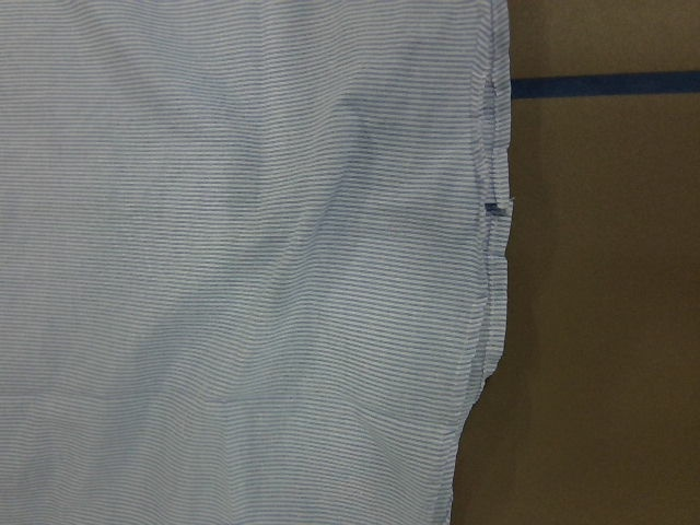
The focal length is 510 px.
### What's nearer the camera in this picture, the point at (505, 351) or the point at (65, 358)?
Going with the point at (505, 351).

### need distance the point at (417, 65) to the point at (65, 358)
Around 10.5 inches, point to point.

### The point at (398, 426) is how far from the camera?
The point at (398, 426) sits about 10.2 inches away.

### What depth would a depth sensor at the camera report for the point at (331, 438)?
Roughly 10.9 inches.

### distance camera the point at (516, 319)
Close to 10.1 inches.

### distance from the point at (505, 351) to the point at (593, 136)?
It's about 4.5 inches.

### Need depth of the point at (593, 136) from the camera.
That's 9.6 inches.

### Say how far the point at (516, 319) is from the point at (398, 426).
Roughly 3.2 inches in a straight line.

